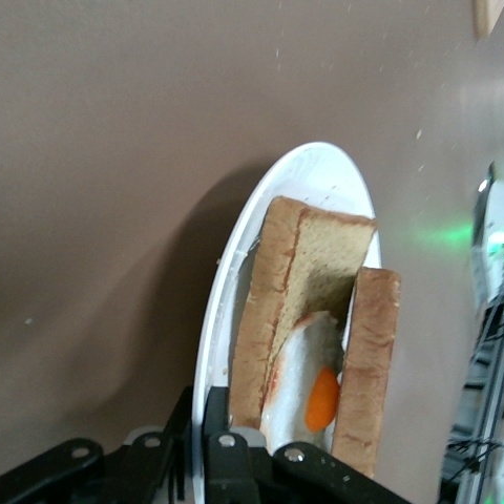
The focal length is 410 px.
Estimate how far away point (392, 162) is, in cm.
38.2
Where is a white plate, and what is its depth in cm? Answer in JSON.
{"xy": [316, 175], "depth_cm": 20.4}
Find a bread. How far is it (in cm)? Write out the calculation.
Position in the image: (356, 436)
Edge pixels: (344, 368), (387, 374)
Span in pixels = √((387 − 344)² + (374 − 368)²) = 43 px
Actual span ≈ 1.8 cm
Distance = focal length × actual span ÷ span in pixels = 410 × 1.8 ÷ 43 = 17.2 cm
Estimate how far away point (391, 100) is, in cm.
37.1
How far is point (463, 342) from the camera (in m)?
0.665
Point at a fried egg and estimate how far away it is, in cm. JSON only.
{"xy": [300, 406], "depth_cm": 18.8}
